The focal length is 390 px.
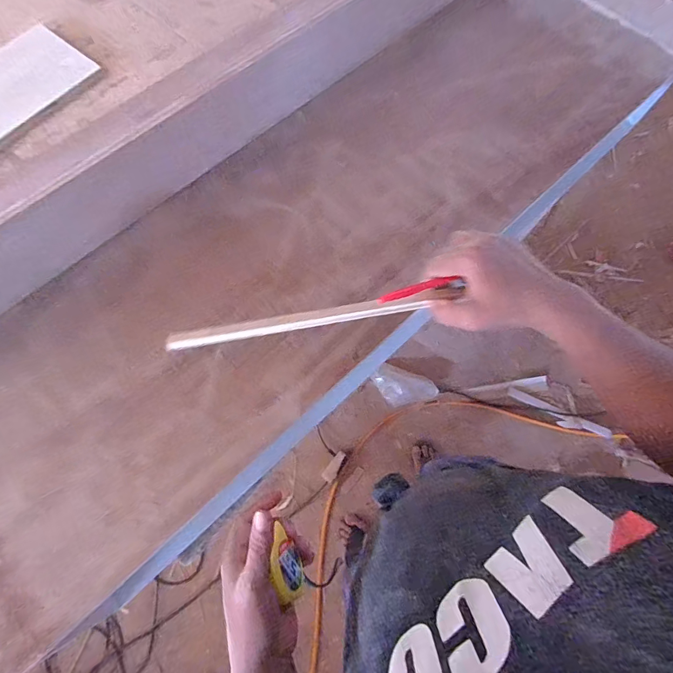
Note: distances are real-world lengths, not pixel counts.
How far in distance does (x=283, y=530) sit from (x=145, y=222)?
1.381ft

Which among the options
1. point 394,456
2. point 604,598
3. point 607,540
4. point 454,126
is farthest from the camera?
point 394,456

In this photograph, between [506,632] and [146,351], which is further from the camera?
[146,351]

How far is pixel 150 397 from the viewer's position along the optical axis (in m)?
0.450

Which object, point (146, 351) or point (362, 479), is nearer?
point (146, 351)

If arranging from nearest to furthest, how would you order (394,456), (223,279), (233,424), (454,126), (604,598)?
(604,598) < (233,424) < (223,279) < (454,126) < (394,456)

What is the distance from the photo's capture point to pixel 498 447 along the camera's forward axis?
4.557 ft

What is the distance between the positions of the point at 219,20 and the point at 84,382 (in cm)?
96.6

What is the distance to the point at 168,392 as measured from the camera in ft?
1.476

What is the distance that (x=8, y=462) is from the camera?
42.9 cm

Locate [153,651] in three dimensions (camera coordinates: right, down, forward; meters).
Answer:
(-0.590, 1.017, 1.265)

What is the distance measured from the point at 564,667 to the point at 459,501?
16.2 centimetres

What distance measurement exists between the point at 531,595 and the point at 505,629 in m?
0.025

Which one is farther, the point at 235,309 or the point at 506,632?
the point at 235,309

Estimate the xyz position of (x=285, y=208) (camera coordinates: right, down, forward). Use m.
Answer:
(-0.068, -0.172, 0.524)

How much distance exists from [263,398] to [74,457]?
21.4cm

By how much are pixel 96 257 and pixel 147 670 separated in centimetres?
140.9

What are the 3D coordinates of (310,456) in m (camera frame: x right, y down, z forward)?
(-0.091, 0.420, 1.369)

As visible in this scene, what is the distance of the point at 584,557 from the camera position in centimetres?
21.9

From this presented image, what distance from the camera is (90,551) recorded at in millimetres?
407

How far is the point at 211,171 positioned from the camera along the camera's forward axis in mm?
540

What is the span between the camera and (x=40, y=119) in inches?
33.34

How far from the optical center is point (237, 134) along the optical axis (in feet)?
1.733
